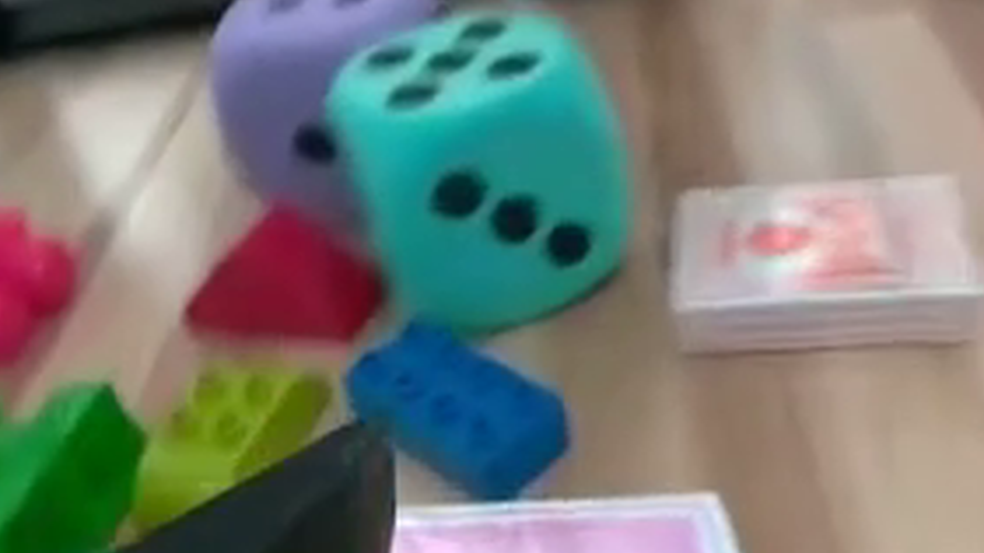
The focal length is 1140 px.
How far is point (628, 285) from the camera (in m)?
0.390
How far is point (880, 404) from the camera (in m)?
0.326
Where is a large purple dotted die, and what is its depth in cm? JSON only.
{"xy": [320, 12], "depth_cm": 42.2}
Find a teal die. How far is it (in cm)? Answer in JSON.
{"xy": [467, 106], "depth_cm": 33.7}
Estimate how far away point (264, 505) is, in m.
0.086
